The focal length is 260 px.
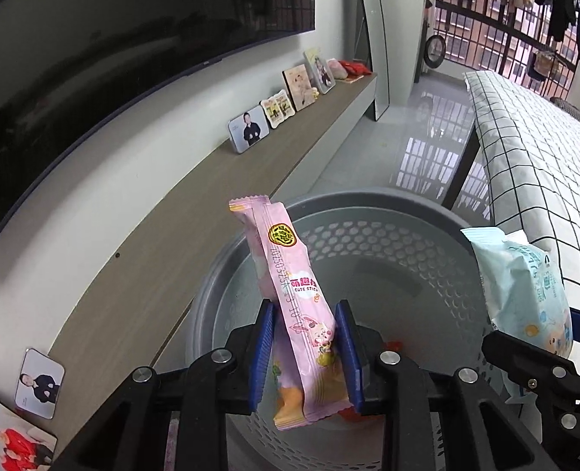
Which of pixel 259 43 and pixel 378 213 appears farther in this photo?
pixel 259 43

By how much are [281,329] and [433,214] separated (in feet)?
0.585

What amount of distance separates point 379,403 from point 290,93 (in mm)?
1125

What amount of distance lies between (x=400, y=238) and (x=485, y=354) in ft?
0.553

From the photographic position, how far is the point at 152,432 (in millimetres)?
48

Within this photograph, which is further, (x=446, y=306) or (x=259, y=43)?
(x=259, y=43)

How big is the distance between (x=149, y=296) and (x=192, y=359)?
47.5 cm

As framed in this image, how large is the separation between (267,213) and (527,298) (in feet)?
0.476

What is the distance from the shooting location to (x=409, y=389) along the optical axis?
5.9 centimetres

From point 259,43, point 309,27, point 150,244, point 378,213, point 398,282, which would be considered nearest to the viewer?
point 378,213

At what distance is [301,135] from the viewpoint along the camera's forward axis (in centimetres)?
91.1

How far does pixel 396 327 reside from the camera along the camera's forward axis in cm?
32.9

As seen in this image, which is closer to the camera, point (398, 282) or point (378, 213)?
point (378, 213)

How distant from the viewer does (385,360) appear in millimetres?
73

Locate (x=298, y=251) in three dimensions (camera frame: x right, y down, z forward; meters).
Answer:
(0.004, 0.008, 0.128)

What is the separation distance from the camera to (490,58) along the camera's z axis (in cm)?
218.2

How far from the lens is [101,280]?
22.31 inches

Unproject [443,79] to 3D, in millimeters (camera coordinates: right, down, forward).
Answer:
(2048, -2146, 2657)

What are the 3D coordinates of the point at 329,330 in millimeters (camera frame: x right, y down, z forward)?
(16, 39, 103)

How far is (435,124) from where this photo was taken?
1757mm

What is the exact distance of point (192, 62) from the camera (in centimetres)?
53.8

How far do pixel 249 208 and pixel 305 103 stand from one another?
108.0 centimetres

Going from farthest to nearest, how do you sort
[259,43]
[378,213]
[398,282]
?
1. [259,43]
2. [398,282]
3. [378,213]
